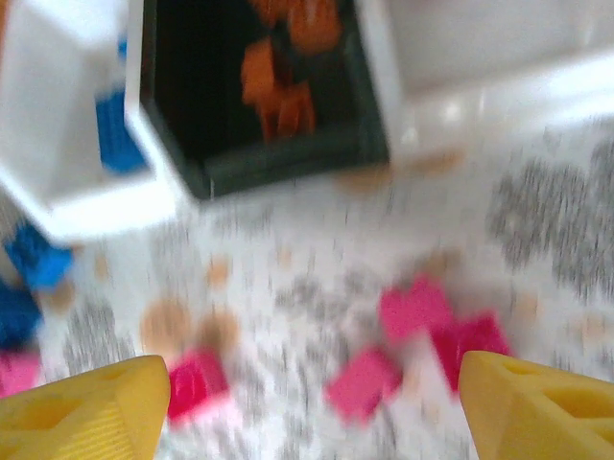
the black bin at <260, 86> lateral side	Left
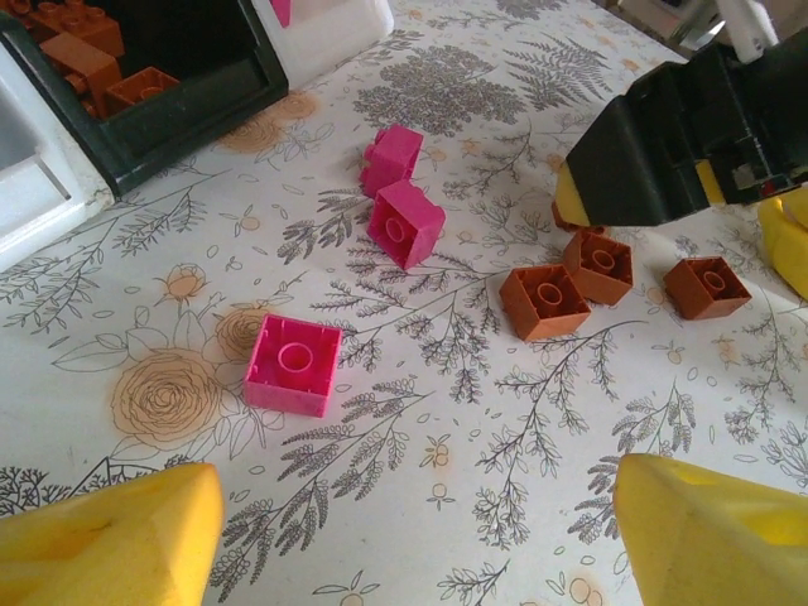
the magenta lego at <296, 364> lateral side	Left
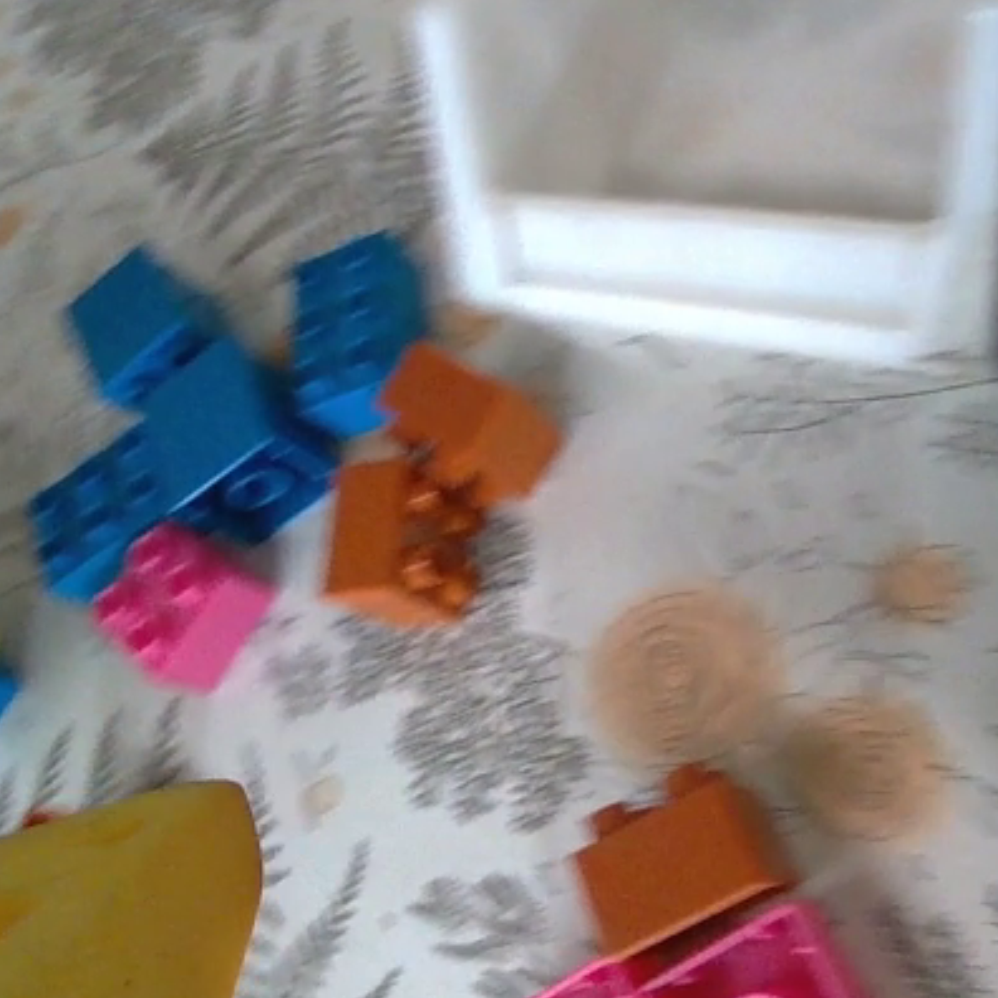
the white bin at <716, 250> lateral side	Right
